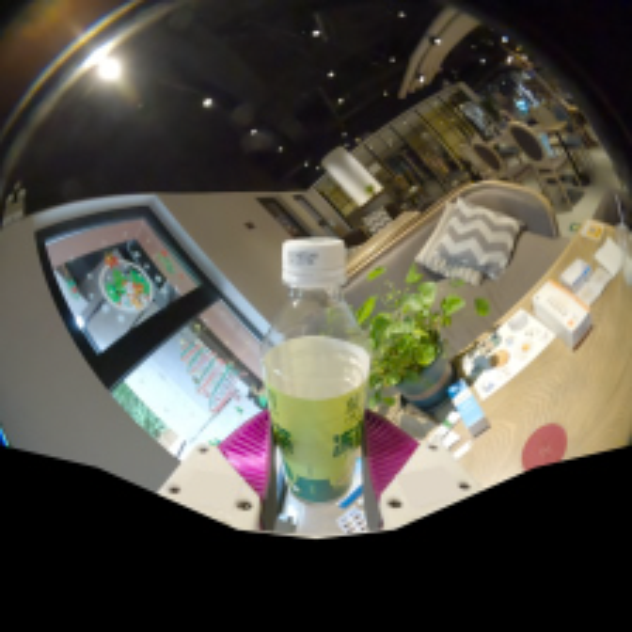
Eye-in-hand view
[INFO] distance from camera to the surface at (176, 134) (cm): 130
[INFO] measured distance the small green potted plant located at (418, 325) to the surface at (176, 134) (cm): 217
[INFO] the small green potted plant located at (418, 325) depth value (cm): 41
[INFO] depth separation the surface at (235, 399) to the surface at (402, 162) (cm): 362
